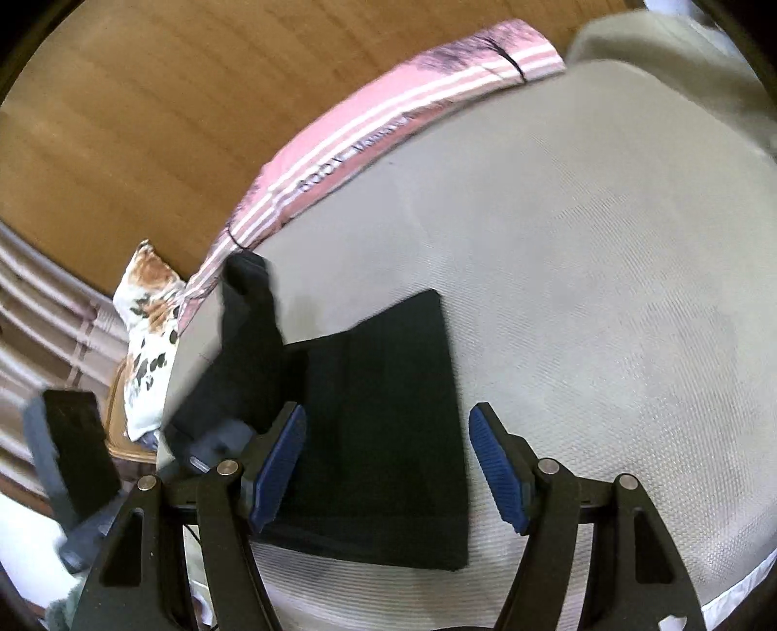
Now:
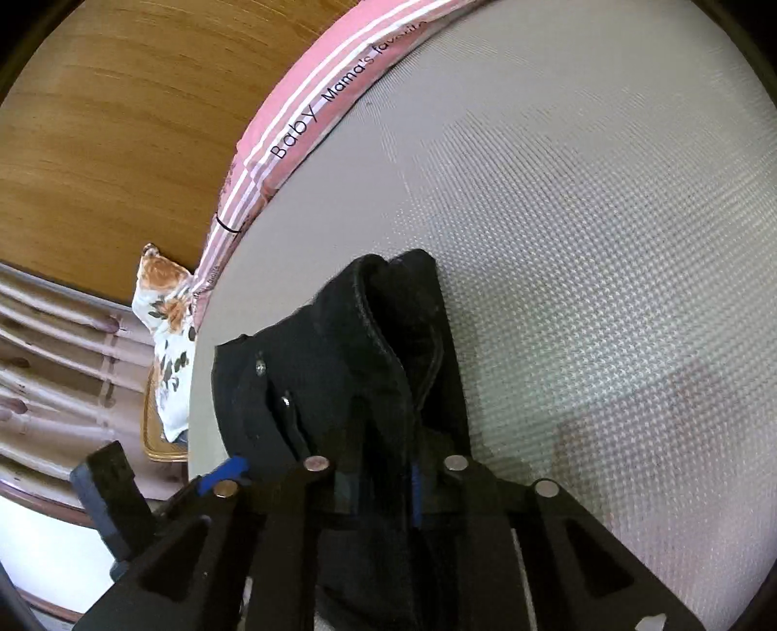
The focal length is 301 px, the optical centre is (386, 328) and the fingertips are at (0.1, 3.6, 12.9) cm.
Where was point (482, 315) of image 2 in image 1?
[478, 343]
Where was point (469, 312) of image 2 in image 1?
[469, 340]
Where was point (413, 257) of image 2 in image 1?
[432, 296]
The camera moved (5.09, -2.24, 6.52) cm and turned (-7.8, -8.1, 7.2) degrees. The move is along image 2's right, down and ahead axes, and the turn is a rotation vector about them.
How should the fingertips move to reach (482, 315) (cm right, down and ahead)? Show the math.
Match in image 1: (478, 343)
Lens distortion: small
Without the rotation = (478, 343) rotated by (7.8, 8.1, -7.2) degrees = (526, 286)
Disparity in x = 526 - 482 = 44 px
Pixels from centre = 526 - 386 = 140 px
Depth = (focal length · move right - pixels from centre · move ahead) / disparity = (301 · 5.09 - 140 · 6.52) / 44 = (1532.09 - 912.8) / 44 = 619.29 / 44 = 14.1 cm
Right of the camera ≈ 4.6 cm
Down from the camera ≈ -0.7 cm
Offset = (right, down, depth) - fingertips = (4.6, -0.7, 14.1) - (0.1, 3.6, 12.9) = (4.5, -4.3, 1.2) cm
Is that point where the fingertips would close? no
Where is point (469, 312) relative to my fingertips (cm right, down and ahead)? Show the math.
Match in image 1: (469, 340)
Lens distortion: small
Without the rotation = (469, 340) rotated by (7.8, 8.1, -7.2) degrees = (516, 285)
Disparity in x = 516 - 469 = 47 px
Pixels from centre = 516 - 386 = 130 px
Depth = (focal length · move right - pixels from centre · move ahead) / disparity = (301 · 5.09 - 130 · 6.52) / 47 = (1532.09 - 847.6) / 47 = 684.49 / 47 = 14.6 cm
Right of the camera = (x - centre x) · depth / focal length = (469 - 386) · 14.6 / 301 = 4.0 cm
Down from the camera = (y - centre y) · depth / focal length = (312 - 328) · 14.6 / 301 = -0.8 cm
Offset = (right, down, depth) - fingertips = (4.0, -0.8, 14.6) - (0.1, 3.6, 12.9) = (3.9, -4.4, 1.7) cm
Is that point where the fingertips would close? no
